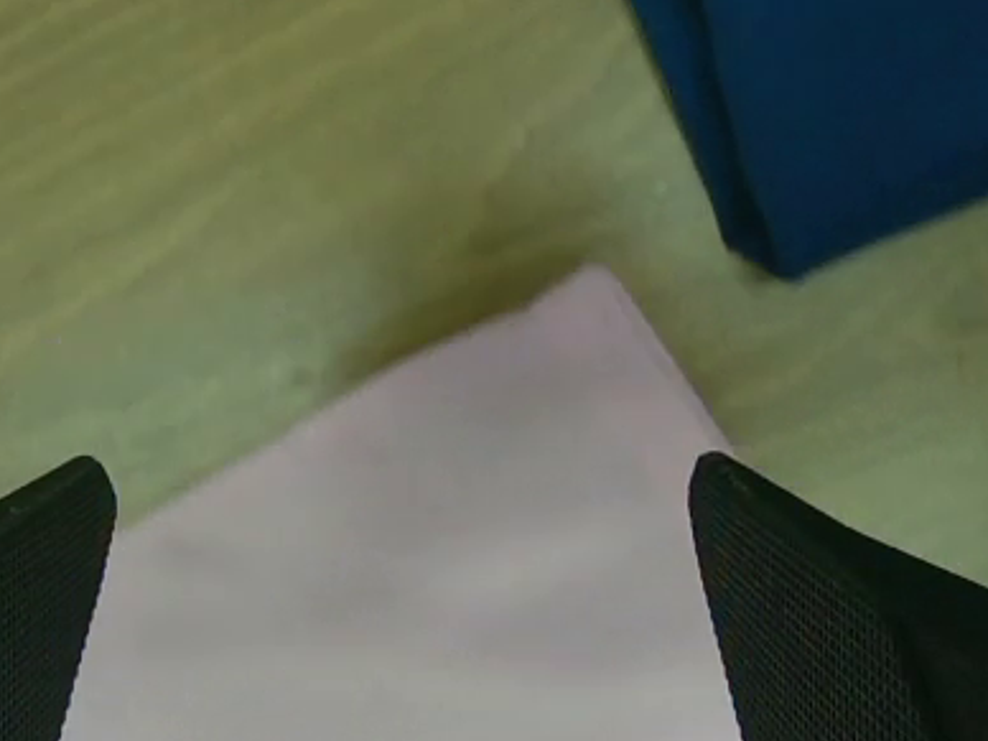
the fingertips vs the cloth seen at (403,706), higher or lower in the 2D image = higher
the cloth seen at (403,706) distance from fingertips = 10.1 centimeters
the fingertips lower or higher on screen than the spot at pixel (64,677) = higher
